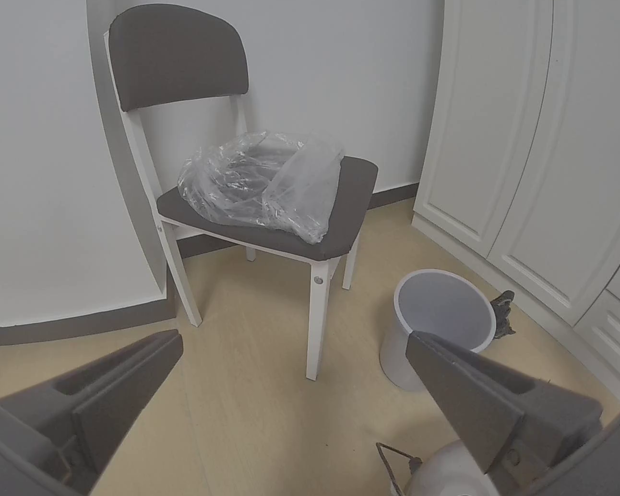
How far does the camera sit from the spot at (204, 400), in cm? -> about 55.1 centimetres
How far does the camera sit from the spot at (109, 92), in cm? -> about 36.4 centimetres
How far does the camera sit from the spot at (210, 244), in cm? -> about 94.8 centimetres
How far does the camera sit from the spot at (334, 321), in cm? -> about 75.7 centimetres
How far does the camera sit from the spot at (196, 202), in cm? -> about 36.6 centimetres
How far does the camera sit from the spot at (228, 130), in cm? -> about 71.7 centimetres
